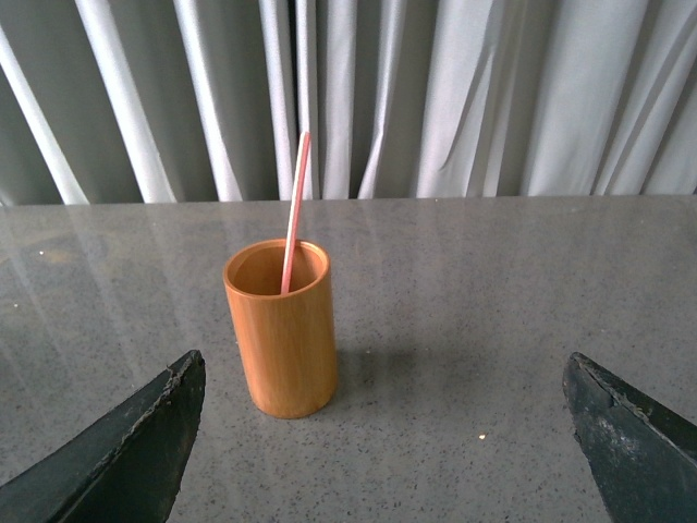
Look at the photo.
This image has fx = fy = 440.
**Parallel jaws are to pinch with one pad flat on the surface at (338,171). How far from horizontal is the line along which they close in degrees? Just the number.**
5

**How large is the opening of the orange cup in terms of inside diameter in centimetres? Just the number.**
7.5

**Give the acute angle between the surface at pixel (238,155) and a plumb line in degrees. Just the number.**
1

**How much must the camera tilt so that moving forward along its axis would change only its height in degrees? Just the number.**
57

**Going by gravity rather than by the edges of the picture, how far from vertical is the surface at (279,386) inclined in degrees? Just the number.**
1

